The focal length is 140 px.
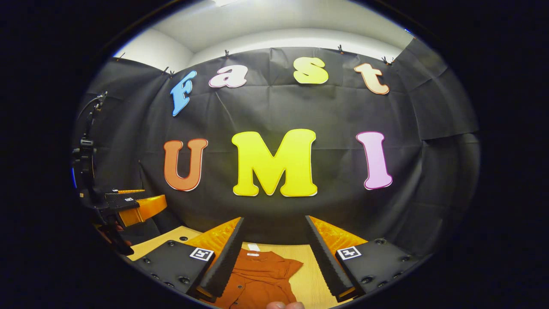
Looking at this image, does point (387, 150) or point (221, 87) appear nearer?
point (387, 150)

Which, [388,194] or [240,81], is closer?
[388,194]

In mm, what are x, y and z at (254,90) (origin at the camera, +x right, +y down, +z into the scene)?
(-109, -402, 628)

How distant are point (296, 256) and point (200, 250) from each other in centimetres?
63.1

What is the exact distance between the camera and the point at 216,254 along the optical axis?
0.065 meters

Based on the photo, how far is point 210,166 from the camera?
0.596 metres

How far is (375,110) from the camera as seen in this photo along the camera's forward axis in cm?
53.7

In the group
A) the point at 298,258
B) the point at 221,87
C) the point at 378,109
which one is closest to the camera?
the point at 298,258

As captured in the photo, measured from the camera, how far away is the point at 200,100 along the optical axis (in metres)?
0.604

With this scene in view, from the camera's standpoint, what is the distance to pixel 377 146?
51.9cm

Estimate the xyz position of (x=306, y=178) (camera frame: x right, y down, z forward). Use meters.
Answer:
(0.129, 0.096, 0.544)

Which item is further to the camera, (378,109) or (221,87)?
(221,87)

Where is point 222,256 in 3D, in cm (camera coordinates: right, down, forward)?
(-3.6, 7.6, 6.4)

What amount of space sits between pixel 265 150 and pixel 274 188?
0.185 meters

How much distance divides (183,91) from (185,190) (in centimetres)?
65.6

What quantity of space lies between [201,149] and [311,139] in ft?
1.702

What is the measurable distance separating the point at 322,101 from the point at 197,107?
2.125 ft

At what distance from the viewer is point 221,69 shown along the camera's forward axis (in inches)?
24.52

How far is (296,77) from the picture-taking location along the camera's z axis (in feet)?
2.022

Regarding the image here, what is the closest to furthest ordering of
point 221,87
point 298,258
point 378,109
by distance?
1. point 298,258
2. point 378,109
3. point 221,87

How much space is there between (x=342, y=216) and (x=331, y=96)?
66.1 cm

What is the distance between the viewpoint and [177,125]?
0.587 m

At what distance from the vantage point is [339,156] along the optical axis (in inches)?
21.39
